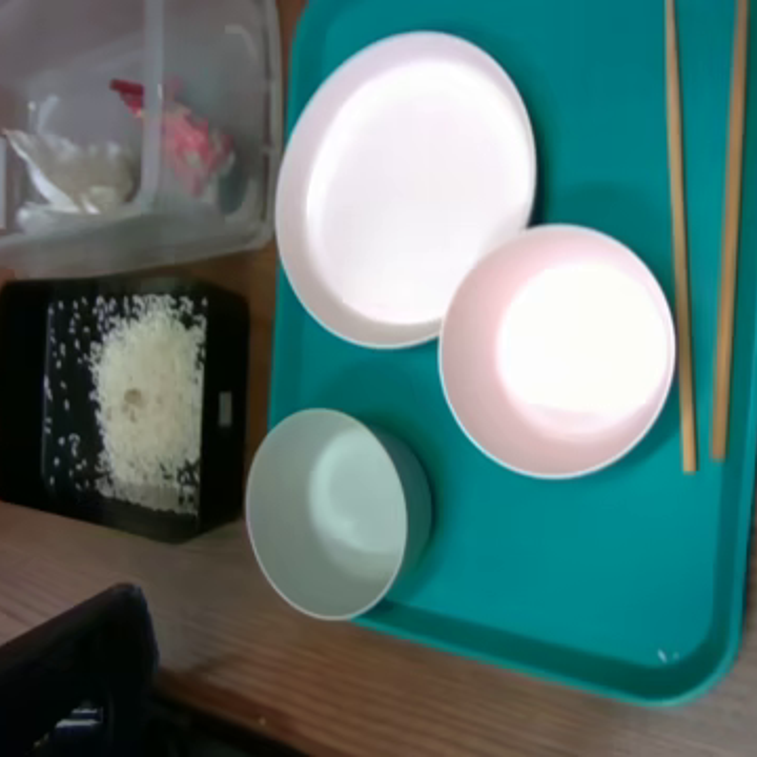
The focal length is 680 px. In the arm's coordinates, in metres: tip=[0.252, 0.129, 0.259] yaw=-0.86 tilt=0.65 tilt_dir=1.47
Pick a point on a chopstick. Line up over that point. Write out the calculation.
Chopstick: pixel (684, 417)
Where the gripper would land: (725, 460)
Gap right in the image ~ -0.018 m
Gap up in the image ~ 0.021 m
Image right, in the arm's axes = (cos(yaw), sin(yaw)) = (cos(-0.86), sin(-0.86)) = (0.652, -0.758)
Image up, in the arm's axes = (-sin(yaw), cos(yaw)) = (0.758, 0.652)
Move = gap right * image right + gap up * image up = -0.018 * (0.652, -0.758) + 0.021 * (0.758, 0.652) = (0.004, 0.027) m
Target = tip + move = (0.252, 0.129) + (0.004, 0.027) = (0.256, 0.156) m
Length of the move = sqrt(0.004**2 + 0.027**2) = 0.027 m
Lined up before the move (within 0.02 m)? 0.027 >= 0.02, so no
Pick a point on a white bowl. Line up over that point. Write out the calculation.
White bowl: pixel (339, 493)
Where the gripper would land: (725, 460)
Gap right in the image ~ -0.236 m
Gap up in the image ~ -0.033 m
Image right, in the arm's axes = (cos(yaw), sin(yaw)) = (cos(-0.86), sin(-0.86)) = (0.652, -0.758)
Image up, in the arm's axes = (-sin(yaw), cos(yaw)) = (0.758, 0.652)
Move = gap right * image right + gap up * image up = -0.236 * (0.652, -0.758) + (-0.033) * (0.758, 0.652) = (-0.179, 0.157) m
Target = tip + move = (0.252, 0.129) + (-0.179, 0.157) = (0.073, 0.286) m
Length of the move = sqrt((-0.179)**2 + 0.157**2) = 0.238 m
Lined up before the move (within 0.02 m)? 0.238 >= 0.02, so no
